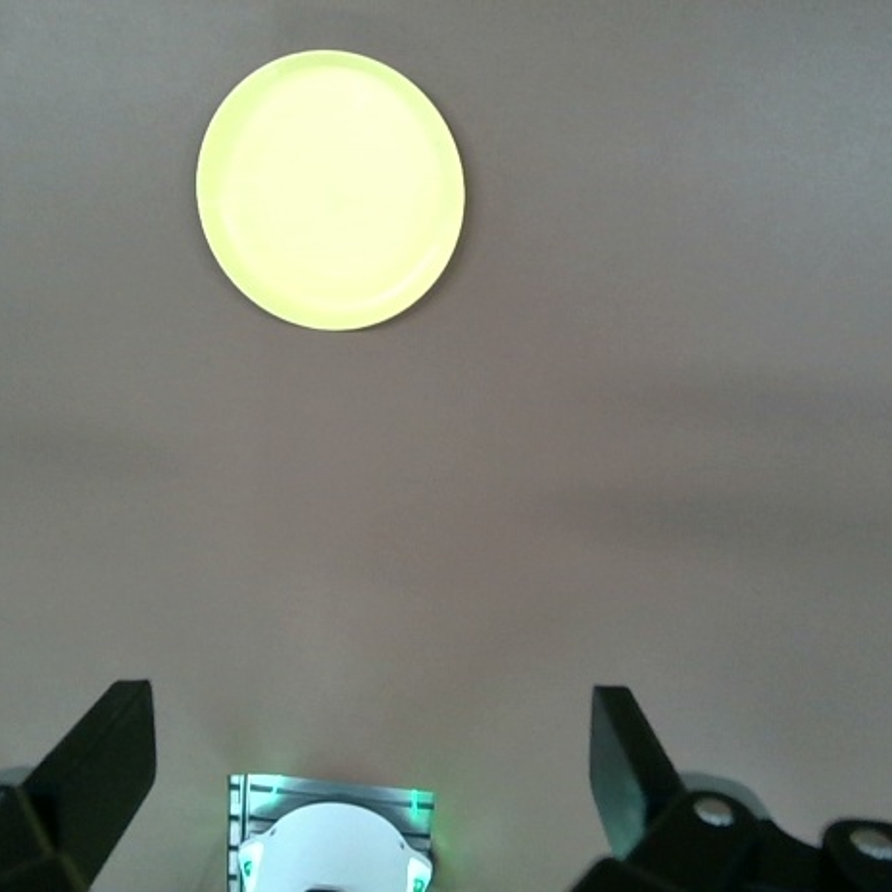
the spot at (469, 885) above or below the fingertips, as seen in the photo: Below.
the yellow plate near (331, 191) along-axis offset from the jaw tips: 38.4cm.
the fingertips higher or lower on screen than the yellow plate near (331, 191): Lower.
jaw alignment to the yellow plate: 5.5cm to the left, then 18.7cm up.
